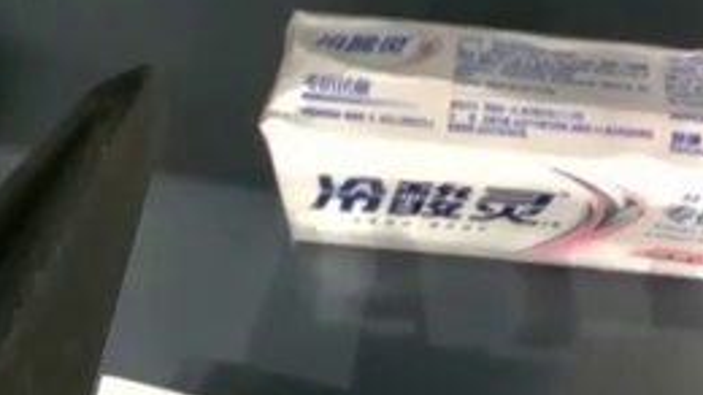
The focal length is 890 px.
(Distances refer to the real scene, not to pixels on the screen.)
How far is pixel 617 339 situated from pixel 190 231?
5.10 inches

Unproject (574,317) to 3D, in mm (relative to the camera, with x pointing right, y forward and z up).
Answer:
(63, 249, -34)

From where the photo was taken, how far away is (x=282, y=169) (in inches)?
9.20

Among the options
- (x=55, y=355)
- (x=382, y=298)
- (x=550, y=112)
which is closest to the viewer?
(x=55, y=355)

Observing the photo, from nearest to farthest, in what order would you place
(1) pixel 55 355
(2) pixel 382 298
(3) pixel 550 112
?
(1) pixel 55 355 < (3) pixel 550 112 < (2) pixel 382 298

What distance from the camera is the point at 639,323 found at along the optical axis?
247 millimetres

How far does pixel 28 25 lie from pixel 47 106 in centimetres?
3.6

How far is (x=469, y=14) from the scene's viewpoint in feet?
0.98

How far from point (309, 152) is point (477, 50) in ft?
0.16

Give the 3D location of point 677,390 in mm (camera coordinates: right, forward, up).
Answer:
(89, 238, -53)

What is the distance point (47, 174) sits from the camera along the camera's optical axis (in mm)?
100

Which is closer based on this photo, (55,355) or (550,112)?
(55,355)

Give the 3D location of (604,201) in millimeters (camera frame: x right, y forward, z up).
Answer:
(64, 221, -1)

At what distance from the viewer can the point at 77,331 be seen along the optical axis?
0.10 m

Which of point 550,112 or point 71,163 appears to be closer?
point 71,163

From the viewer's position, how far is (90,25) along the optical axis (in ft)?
1.02

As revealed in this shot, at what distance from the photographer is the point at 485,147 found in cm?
21.2

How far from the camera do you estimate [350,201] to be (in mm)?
242

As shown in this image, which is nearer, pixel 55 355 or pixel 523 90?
pixel 55 355

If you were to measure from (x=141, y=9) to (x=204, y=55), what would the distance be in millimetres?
32

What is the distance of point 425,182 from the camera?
0.23m
